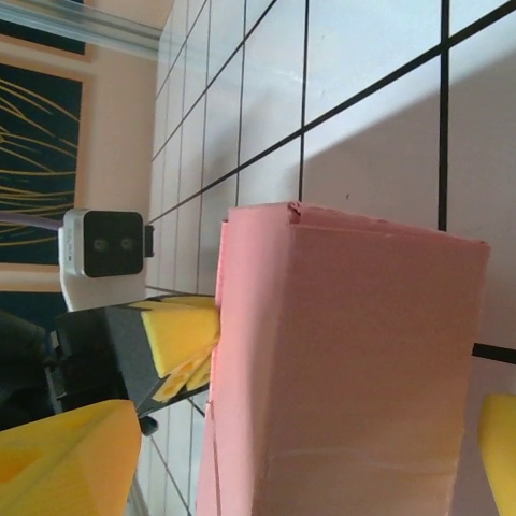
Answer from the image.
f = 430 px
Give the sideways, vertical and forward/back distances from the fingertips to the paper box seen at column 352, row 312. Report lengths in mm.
right 9 millimetres, up 25 millimetres, forward 5 millimetres
